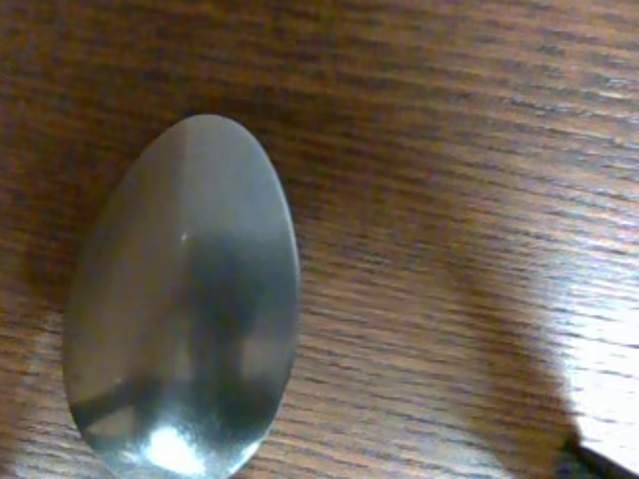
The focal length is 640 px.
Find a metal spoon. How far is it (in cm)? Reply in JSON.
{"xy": [184, 316], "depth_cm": 7.3}
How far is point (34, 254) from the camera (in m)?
0.082
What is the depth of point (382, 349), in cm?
8.8
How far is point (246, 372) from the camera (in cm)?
7.6
